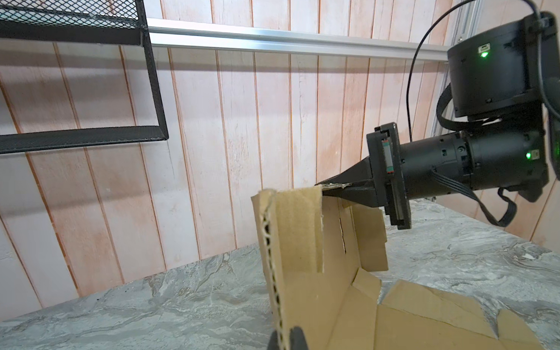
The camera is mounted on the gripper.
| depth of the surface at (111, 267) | 446 millimeters |
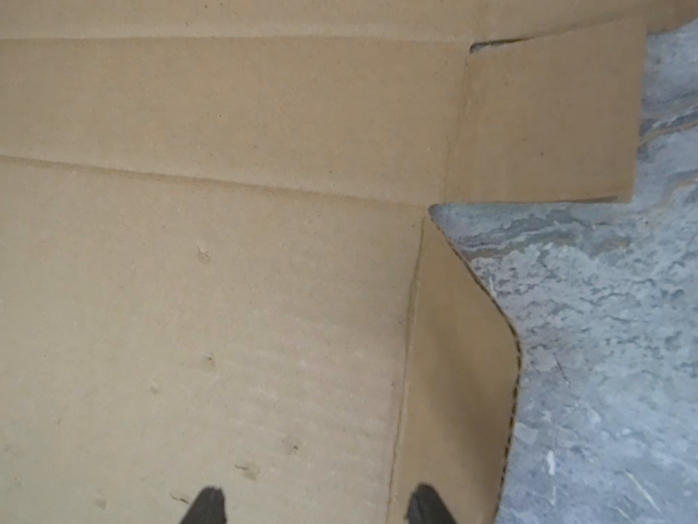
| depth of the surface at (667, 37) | 137 millimeters |
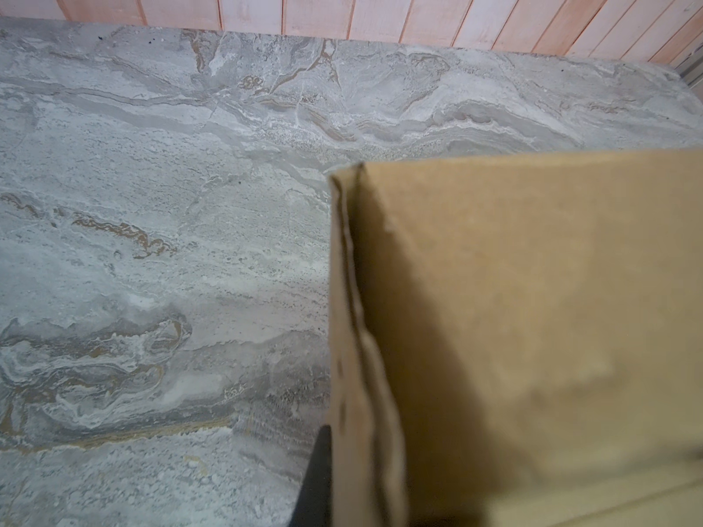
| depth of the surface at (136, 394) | 170 millimeters |
